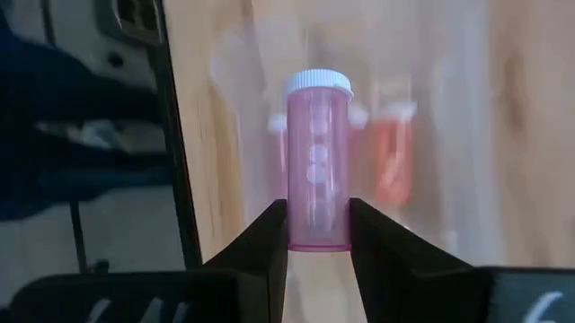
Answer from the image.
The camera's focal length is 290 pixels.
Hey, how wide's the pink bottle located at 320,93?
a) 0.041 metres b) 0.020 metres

b

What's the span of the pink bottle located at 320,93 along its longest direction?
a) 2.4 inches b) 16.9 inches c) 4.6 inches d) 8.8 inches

a

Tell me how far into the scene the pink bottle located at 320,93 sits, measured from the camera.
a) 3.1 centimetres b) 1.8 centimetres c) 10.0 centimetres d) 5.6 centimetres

c

